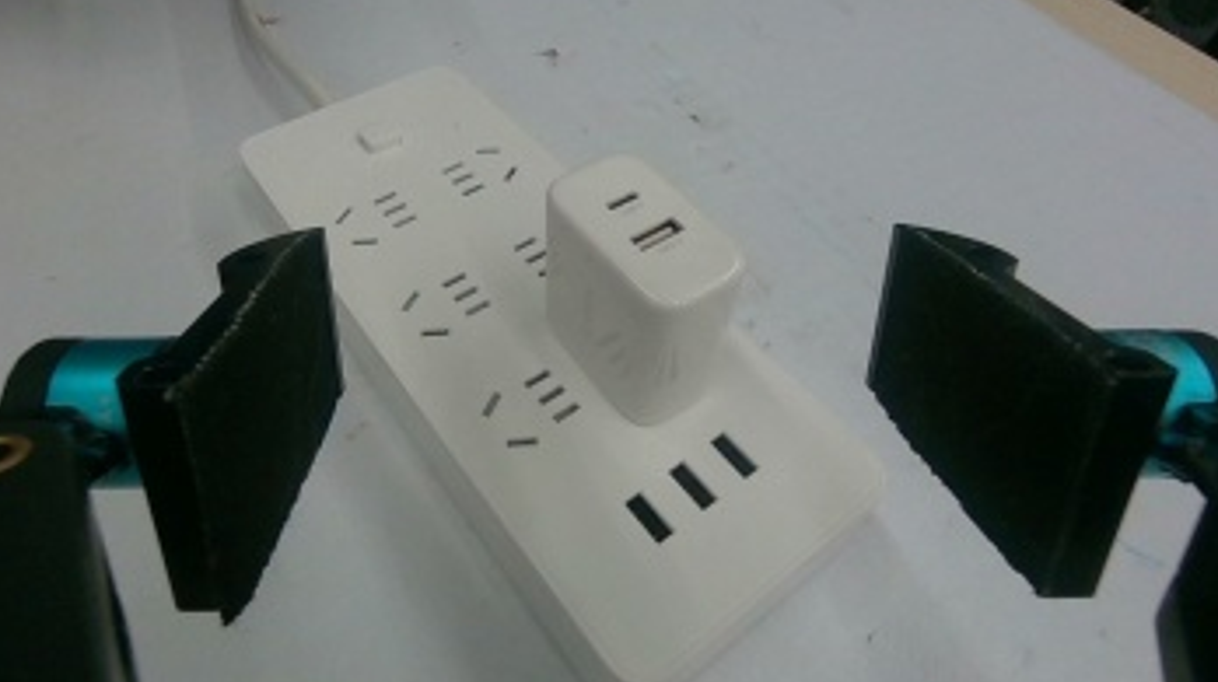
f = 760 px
**Which object lies further away from the lens, the charger or the strip?**
the strip

**gripper aperture needed for the charger? I need it in centimetres.**
5.5 cm

